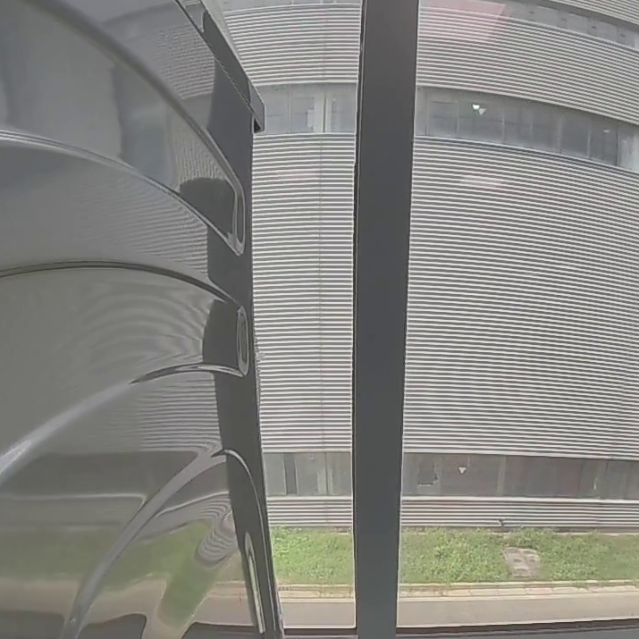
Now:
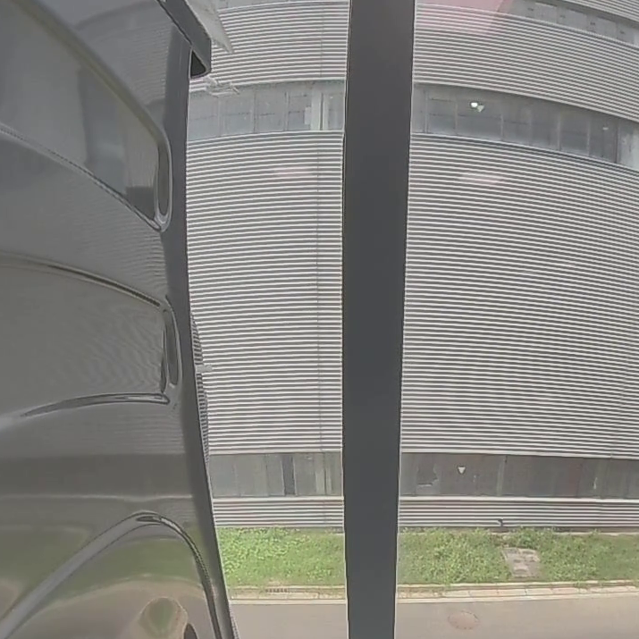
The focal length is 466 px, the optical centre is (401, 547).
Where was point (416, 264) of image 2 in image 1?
[419, 267]
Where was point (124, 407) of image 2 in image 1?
[221, 376]
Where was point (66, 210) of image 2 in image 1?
[197, 247]
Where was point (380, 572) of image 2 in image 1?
[385, 538]
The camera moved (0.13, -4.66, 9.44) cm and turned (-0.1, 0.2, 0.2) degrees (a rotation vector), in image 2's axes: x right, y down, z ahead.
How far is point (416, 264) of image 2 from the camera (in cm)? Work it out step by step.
Match in image 1: (419, 267)
Lens distortion: too large to triangulate
Depth by eye ≈ 57.5 cm
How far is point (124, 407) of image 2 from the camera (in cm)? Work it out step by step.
Match in image 1: (221, 376)
Lens distortion: too large to triangulate
Depth by eye ≈ 16.7 cm
